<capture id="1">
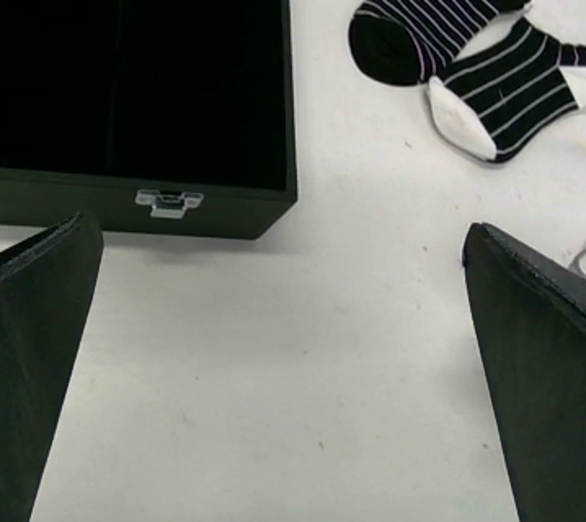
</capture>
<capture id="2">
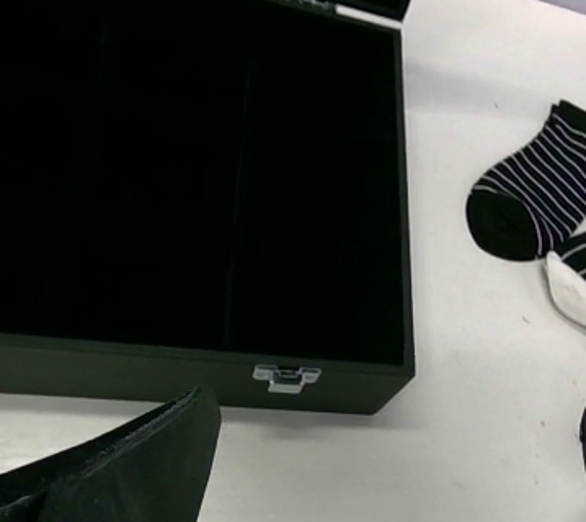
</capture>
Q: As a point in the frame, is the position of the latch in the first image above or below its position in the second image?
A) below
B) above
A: B) above
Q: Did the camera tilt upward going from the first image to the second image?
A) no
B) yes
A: B) yes
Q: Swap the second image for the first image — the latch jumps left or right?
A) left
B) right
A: A) left
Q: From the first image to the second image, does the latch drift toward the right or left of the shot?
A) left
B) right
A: B) right
